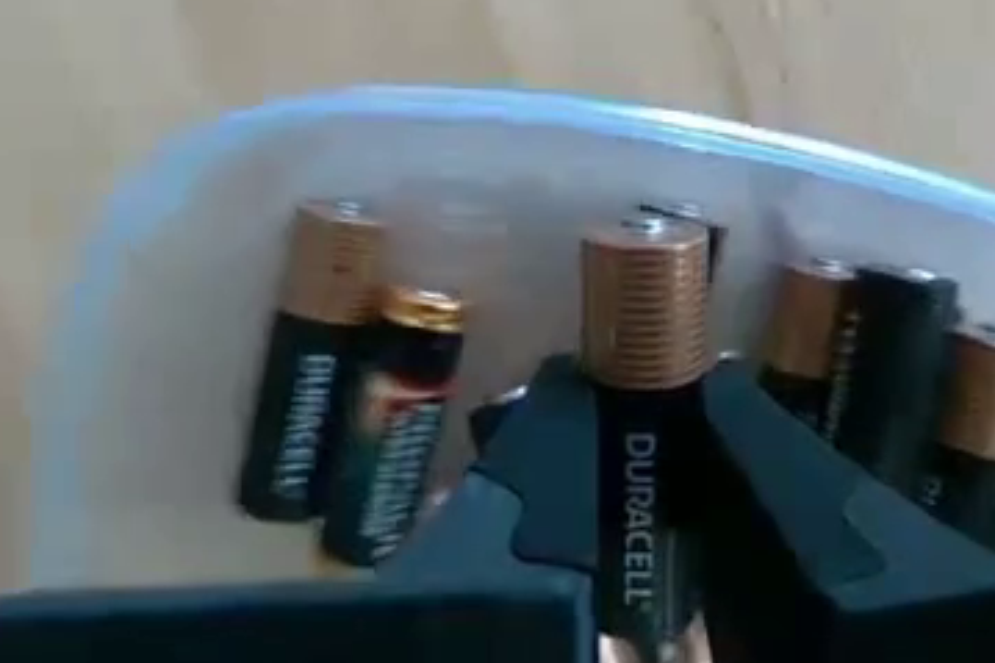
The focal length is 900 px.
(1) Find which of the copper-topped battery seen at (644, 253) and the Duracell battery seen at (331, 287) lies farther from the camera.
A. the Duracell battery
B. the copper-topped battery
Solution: A
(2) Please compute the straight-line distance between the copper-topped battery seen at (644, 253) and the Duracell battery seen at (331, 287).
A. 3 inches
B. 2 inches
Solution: B
